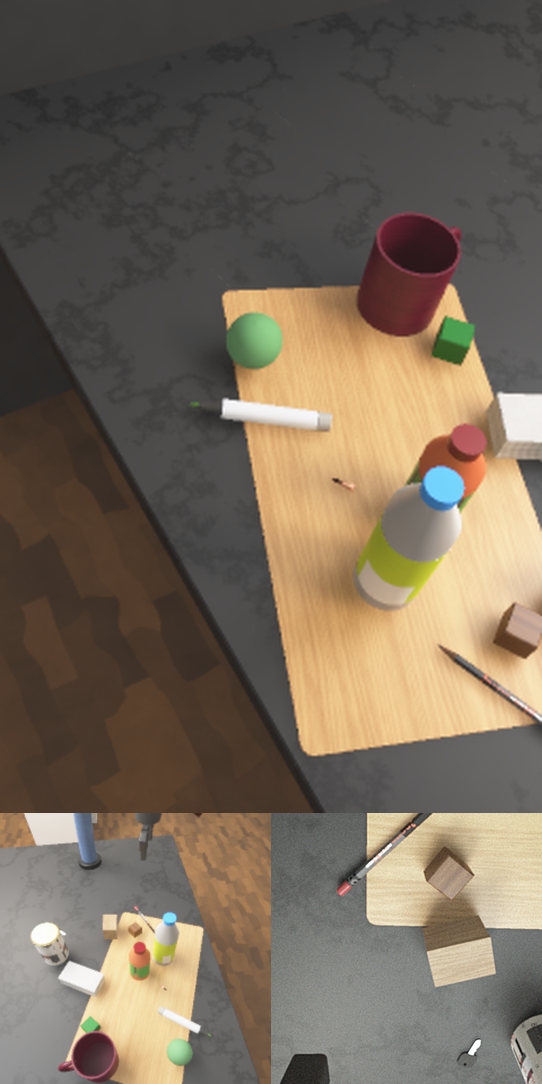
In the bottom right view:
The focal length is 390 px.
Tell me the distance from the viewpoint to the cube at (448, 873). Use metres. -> 0.341 m
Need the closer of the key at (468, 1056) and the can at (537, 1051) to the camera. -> the can
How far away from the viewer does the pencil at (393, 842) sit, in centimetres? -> 34.9 cm
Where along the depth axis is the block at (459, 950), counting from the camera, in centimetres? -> 35.7 cm
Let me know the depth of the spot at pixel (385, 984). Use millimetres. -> 433 mm
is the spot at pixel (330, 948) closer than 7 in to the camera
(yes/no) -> no
